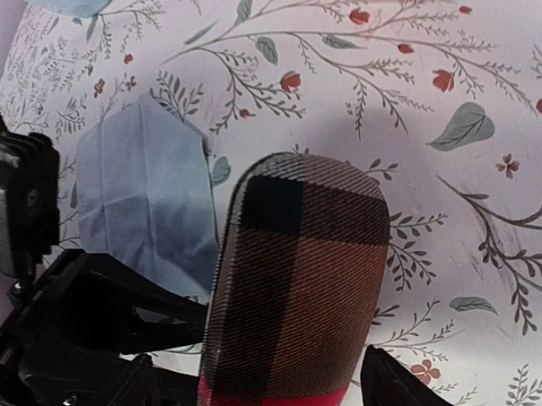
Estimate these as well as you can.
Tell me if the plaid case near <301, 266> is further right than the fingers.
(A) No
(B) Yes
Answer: (B)
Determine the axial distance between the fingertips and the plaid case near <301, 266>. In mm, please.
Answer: 10 millimetres
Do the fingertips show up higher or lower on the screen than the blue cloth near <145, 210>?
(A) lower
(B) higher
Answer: (A)
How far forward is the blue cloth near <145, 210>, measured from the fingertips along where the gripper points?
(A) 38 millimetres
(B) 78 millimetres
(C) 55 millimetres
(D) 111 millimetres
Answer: (D)
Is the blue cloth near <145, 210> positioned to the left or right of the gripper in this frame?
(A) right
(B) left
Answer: (B)
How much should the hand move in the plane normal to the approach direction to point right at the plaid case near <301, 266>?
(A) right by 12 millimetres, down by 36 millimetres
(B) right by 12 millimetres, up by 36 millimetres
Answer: (B)
